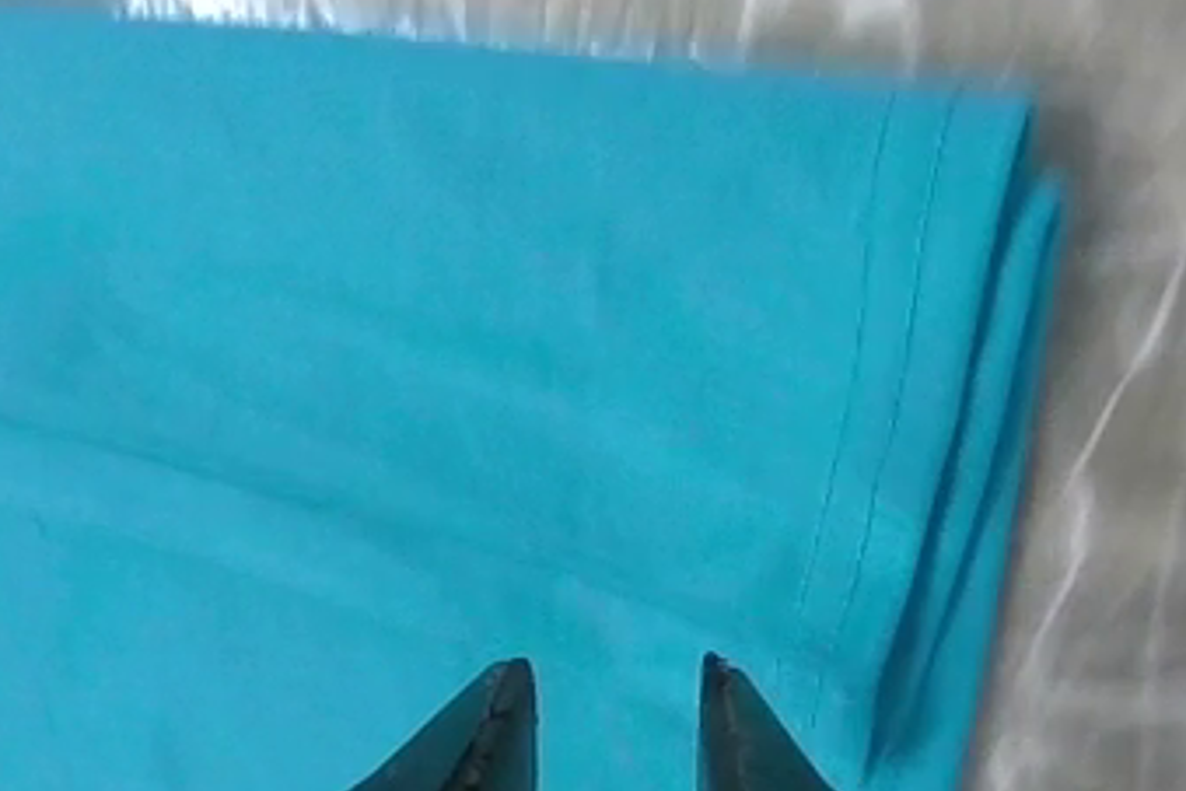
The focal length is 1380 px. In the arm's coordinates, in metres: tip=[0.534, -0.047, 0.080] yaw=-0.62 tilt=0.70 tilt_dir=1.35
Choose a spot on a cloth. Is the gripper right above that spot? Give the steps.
Cloth: pixel (61, 418)
Spot straight below the gripper: (748, 566)
Gap right in the image ≈ -0.121 m
Gap up in the image ≈ 0.017 m
Image right, in the arm's axes = (cos(yaw), sin(yaw)) = (cos(-0.62), sin(-0.62)) = (0.814, -0.581)
Image up, in the arm's axes = (-sin(yaw), cos(yaw)) = (0.581, 0.814)
Move = gap right * image right + gap up * image up = -0.121 * (0.814, -0.581) + 0.017 * (0.581, 0.814) = (-0.089, 0.084) m
Target = tip + move = (0.534, -0.047) + (-0.089, 0.084) = (0.445, 0.037) m
Length of the move = sqrt((-0.089)^2 + 0.084^2) = 0.122 m
Lined up (within 0.02 m)? 0.122 >= 0.02, so no
